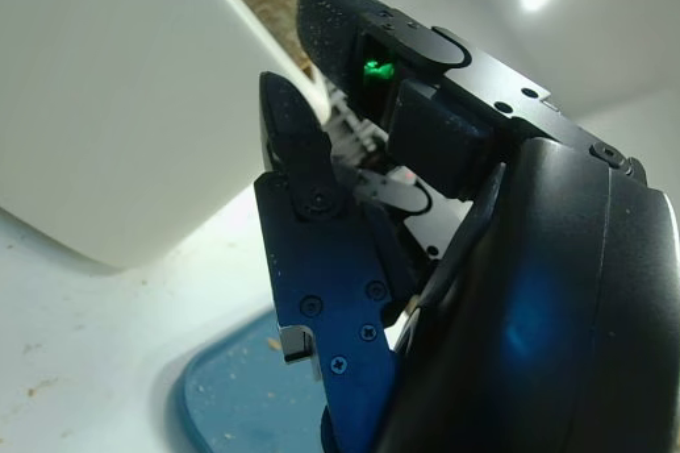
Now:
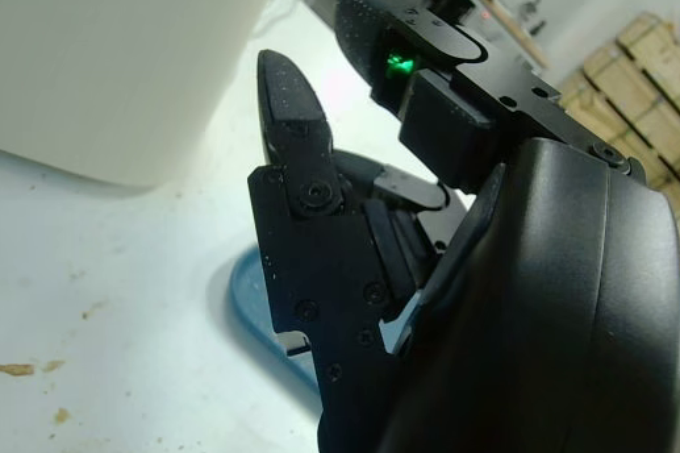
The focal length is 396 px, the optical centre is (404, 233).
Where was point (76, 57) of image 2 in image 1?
[127, 146]
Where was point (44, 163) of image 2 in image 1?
[26, 226]
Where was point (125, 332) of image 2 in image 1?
[67, 419]
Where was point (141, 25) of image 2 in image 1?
[199, 138]
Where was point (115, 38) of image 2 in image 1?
[170, 141]
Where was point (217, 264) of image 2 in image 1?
[168, 359]
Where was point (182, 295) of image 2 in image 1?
[129, 387]
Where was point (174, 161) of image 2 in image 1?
[160, 249]
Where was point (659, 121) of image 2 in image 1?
hidden
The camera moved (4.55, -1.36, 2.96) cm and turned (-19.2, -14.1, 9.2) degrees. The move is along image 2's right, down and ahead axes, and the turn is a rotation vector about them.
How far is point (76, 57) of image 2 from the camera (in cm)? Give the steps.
In image 1: (127, 146)
Lens distortion: small
With the camera's turn undone = (127, 146) rotated by (19.2, 14.1, -9.2) degrees = (212, 54)
Disparity in x = 212 - 76 = 136 px
Pixels from centre = 212 - 404 = -192 px
Depth = (focal length * move right - pixels from centre * move ahead) / disparity = (396 * 4.55 - (-192) * 2.96) / 136 = (1801.8 - (-568.32)) / 136 = 2370.12 / 136 = 17.4 cm
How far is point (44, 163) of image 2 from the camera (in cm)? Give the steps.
In image 1: (26, 226)
Lens distortion: too large to triangulate
Depth by eye ~ 20.9 cm
